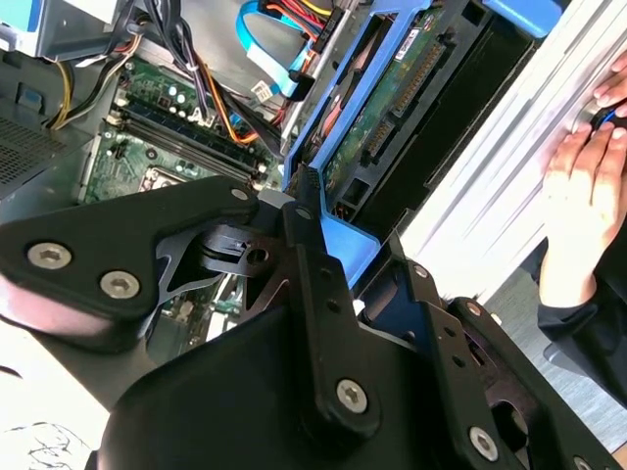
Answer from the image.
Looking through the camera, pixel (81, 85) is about 36.2 centimeters away.
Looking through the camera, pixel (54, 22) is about 22.2 centimeters away.
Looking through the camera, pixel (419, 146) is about 12.0 centimeters away.
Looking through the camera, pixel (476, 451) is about 6.5 centimeters away.
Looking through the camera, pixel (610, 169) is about 38.0 centimeters away.
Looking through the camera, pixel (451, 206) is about 46.3 centimeters away.
